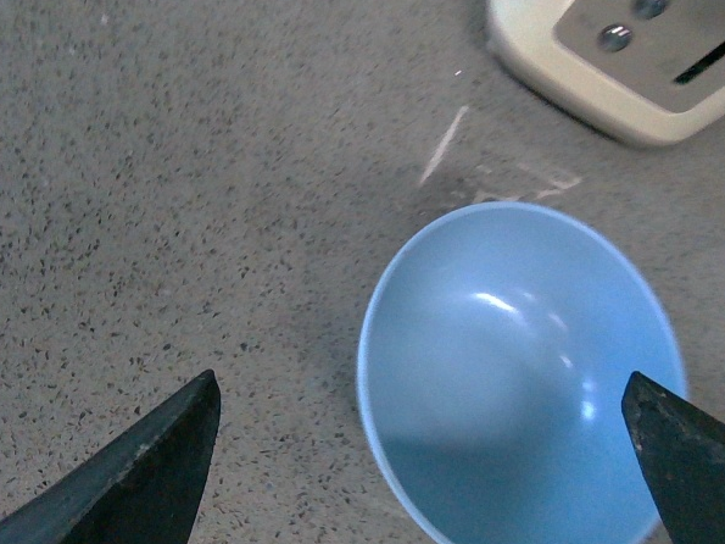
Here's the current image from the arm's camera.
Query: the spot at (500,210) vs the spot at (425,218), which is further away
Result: the spot at (425,218)
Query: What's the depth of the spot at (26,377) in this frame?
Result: 179 mm
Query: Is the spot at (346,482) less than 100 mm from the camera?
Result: no
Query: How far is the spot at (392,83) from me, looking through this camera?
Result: 274 mm
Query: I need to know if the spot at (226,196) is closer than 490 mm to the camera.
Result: yes
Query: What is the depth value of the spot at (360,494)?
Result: 197 mm
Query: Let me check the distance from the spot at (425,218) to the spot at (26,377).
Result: 184 mm
